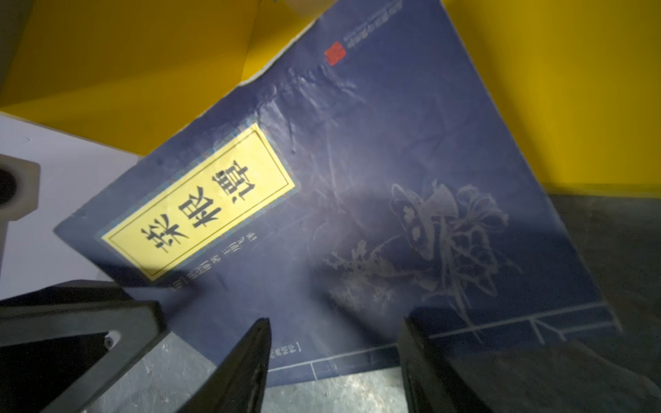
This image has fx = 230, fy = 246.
- point column 457, row 57 depth estimate: 2.8 inches.
- nearest pick (point column 240, row 377, point column 316, row 233): Point column 240, row 377.
- camera range to point column 333, row 67: 3.0 inches.
- more remote of point column 263, row 253 and point column 297, row 44: Point column 263, row 253.
- point column 215, row 137 to point column 297, row 44 dist: 1.7 inches.
- sensor-to-point column 215, row 137 distance: 3.4 inches.
- estimated 3D distance, point column 240, row 377 to point column 263, row 253: 1.8 inches.
- direct distance point column 333, row 67–point column 316, row 233: 2.3 inches.
